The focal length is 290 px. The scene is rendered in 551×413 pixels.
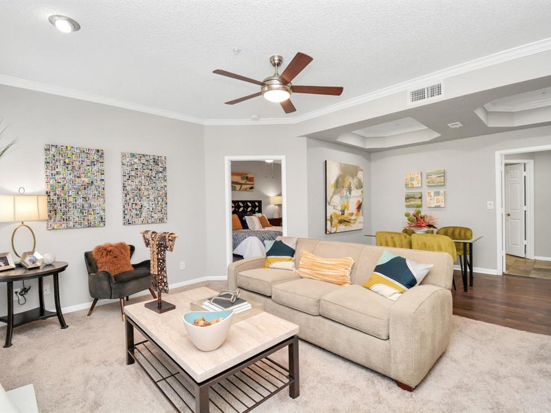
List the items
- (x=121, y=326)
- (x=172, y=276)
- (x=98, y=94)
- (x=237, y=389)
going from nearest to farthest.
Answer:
(x=237, y=389), (x=121, y=326), (x=98, y=94), (x=172, y=276)

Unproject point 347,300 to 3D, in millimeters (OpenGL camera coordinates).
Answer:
(574, -751, -2340)

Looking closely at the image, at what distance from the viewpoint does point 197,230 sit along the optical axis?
480 cm

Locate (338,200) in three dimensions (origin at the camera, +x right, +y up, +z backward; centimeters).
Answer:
(115, 11, -538)

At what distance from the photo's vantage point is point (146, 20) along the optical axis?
7.41ft

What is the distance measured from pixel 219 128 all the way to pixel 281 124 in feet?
3.36

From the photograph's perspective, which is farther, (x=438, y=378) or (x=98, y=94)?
(x=98, y=94)

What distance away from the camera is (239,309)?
2.16m

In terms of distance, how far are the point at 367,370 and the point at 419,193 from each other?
4427 millimetres

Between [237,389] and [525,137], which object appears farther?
[525,137]

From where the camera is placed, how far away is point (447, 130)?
15.1 feet

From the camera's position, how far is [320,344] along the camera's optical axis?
8.11ft

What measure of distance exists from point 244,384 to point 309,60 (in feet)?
7.67

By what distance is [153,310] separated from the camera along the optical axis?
2.28 meters

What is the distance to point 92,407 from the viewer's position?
1876 millimetres

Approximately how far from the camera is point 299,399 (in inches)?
75.1

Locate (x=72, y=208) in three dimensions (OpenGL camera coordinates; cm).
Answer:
(-243, -3, -354)

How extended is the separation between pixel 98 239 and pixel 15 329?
119cm

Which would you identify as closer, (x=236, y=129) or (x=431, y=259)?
(x=431, y=259)

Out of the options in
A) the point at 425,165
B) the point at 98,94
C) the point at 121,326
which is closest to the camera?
the point at 121,326

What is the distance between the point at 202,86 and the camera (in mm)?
3502

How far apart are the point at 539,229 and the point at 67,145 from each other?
331 inches

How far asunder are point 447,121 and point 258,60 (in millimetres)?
2844
